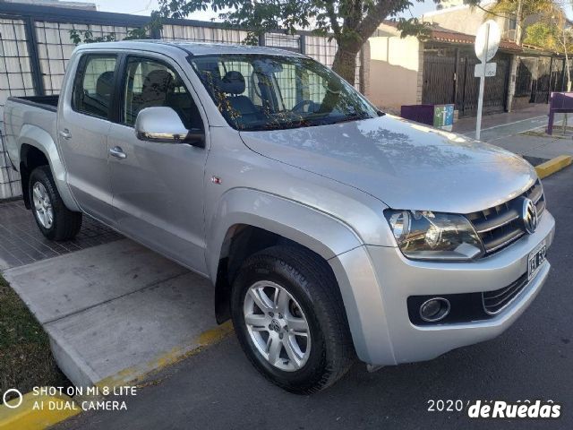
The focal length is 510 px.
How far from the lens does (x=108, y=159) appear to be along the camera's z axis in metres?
3.87

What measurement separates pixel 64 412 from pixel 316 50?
870cm

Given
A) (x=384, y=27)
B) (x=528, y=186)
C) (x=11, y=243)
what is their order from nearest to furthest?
(x=528, y=186), (x=11, y=243), (x=384, y=27)

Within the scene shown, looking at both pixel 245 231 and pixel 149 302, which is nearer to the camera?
pixel 245 231

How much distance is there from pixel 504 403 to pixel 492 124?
13888mm

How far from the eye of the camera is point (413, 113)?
838cm

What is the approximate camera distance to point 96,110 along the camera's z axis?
13.5 feet

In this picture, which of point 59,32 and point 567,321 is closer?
point 567,321

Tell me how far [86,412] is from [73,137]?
2408mm

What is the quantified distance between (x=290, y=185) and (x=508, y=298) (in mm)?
1248

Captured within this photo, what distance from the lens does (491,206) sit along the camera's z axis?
8.09 feet

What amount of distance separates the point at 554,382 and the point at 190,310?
2.43 metres

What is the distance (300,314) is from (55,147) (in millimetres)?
3090

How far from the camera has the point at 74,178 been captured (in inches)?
173

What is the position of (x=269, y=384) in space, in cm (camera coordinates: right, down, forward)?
(-10, 99, 296)

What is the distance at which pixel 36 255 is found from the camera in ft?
15.4

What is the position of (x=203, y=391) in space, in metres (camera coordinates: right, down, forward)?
(-0.48, 1.02, 2.91)

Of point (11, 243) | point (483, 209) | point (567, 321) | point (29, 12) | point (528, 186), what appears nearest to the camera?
point (483, 209)

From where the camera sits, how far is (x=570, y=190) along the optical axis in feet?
24.4

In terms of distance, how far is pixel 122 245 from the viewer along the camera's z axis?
4938mm

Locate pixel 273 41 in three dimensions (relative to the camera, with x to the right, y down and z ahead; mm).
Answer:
(-238, -3183, 9297)

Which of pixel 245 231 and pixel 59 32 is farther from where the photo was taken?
pixel 59 32

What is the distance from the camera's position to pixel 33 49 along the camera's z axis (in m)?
6.39
